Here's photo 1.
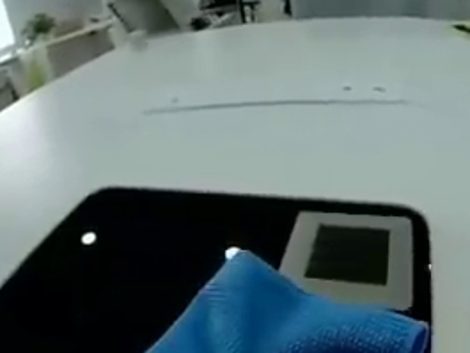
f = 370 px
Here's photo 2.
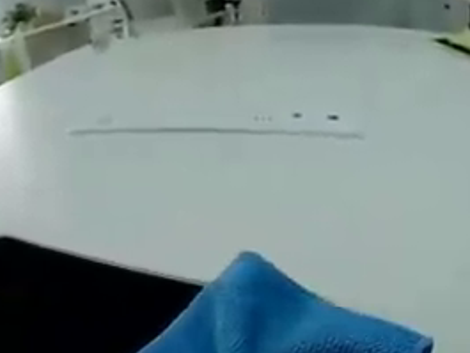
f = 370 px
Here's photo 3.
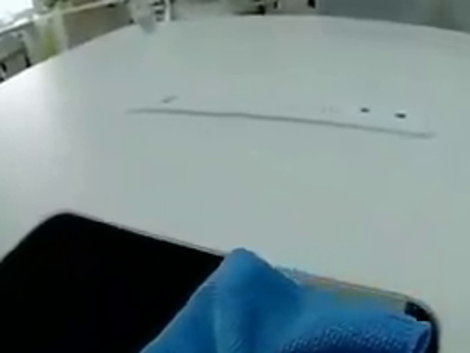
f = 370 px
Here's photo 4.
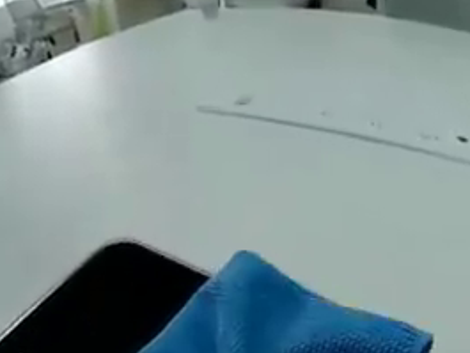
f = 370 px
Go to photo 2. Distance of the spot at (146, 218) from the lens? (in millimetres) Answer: 226
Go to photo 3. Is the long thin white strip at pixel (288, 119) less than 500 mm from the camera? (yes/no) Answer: yes
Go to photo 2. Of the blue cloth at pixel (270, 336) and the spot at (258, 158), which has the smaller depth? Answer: blue cloth at pixel (270, 336)
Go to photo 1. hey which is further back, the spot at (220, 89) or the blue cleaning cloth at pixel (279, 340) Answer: spot at (220, 89)
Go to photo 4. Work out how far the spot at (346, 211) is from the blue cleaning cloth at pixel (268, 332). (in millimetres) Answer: 108
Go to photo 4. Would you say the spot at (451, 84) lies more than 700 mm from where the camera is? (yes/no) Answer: no
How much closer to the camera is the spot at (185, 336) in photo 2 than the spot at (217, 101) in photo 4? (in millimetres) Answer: 229
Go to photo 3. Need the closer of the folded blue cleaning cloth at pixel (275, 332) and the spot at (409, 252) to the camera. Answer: folded blue cleaning cloth at pixel (275, 332)
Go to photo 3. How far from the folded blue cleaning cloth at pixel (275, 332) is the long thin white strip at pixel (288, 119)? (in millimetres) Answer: 229
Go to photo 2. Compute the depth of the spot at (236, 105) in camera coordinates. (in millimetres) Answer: 377
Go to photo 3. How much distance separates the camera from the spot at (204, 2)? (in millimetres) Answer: 1728
